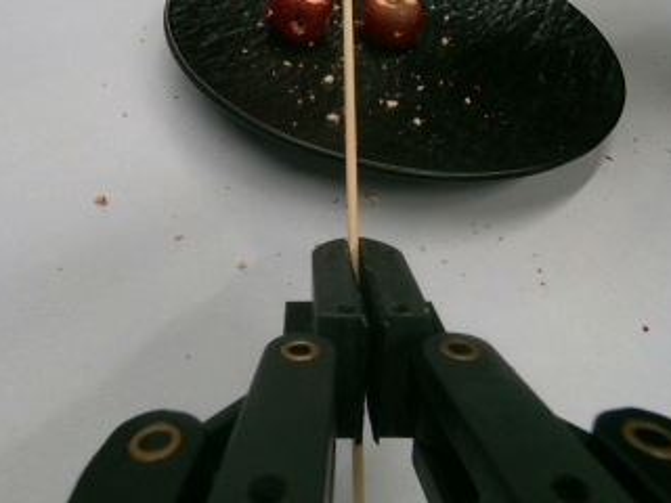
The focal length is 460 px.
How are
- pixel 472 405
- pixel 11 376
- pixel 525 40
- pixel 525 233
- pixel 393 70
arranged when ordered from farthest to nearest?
pixel 525 40
pixel 393 70
pixel 525 233
pixel 11 376
pixel 472 405

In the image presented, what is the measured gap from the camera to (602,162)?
0.207 meters

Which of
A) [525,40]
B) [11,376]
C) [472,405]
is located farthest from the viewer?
[525,40]

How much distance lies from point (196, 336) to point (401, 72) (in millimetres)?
153

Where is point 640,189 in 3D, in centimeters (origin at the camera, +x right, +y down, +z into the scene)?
(12.9, -2.6, 20.0)

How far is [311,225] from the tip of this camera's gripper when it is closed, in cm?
5.2

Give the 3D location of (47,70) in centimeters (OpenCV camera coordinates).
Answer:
(-12.7, -8.0, 19.2)

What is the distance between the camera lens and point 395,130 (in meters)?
0.179

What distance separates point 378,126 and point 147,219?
0.094m

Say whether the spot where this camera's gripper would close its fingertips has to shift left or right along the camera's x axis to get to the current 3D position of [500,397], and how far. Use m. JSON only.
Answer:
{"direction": "right", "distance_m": 0.019}

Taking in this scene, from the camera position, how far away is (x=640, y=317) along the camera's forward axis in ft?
0.520

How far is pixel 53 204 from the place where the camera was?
0.151 m

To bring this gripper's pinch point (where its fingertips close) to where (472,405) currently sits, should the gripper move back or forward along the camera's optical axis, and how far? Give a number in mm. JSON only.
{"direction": "back", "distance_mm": 56}

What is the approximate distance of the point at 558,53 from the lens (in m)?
0.228

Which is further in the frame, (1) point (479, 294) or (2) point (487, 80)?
(2) point (487, 80)

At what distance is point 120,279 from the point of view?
0.137 metres

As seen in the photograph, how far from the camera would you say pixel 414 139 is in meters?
0.176

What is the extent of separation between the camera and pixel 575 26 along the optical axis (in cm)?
23.7

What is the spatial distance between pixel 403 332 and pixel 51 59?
21.1 centimetres

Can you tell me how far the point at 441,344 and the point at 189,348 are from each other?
0.083 meters

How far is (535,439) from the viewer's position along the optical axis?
53 millimetres

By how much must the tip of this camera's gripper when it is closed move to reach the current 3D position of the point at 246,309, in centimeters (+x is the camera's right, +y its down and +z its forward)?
(-3.0, 1.0, 2.4)

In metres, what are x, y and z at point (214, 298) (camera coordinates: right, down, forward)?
(-0.037, 0.015, 0.139)

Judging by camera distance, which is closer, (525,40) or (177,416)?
(177,416)

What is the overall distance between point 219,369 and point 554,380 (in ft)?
0.324

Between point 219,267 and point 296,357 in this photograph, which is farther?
point 219,267

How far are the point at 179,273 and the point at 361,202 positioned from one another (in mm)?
71
